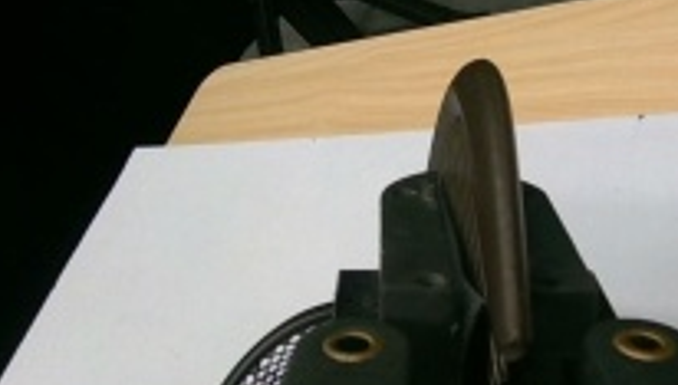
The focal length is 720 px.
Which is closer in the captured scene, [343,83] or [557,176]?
[557,176]

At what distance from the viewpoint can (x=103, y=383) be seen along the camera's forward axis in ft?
1.396

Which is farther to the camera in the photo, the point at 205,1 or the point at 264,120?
the point at 205,1

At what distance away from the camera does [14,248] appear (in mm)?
1220

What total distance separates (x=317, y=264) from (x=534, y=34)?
0.569 ft

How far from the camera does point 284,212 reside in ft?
1.340

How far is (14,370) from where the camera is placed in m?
0.496

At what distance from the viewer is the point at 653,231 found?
0.258 m

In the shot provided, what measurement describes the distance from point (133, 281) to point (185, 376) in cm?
10.6

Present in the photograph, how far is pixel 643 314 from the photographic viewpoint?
24.5 centimetres

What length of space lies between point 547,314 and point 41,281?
1.293 m

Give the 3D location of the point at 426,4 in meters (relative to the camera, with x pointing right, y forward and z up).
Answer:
(0.181, 1.459, 0.386)

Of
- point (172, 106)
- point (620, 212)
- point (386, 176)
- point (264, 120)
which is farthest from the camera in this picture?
point (172, 106)

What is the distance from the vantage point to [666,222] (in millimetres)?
257

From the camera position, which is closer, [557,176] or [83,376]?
[557,176]

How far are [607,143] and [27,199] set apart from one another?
3.753ft

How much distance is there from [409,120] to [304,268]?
0.359ft

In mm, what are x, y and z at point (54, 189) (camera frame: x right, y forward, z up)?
(-490, 1281, 6)

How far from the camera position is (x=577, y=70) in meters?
0.354

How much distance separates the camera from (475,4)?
4.870 ft

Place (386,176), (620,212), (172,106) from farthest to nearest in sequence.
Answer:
(172,106)
(386,176)
(620,212)

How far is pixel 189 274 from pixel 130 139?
1042mm

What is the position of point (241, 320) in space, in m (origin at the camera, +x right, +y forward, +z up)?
(-0.050, 0.379, -0.067)
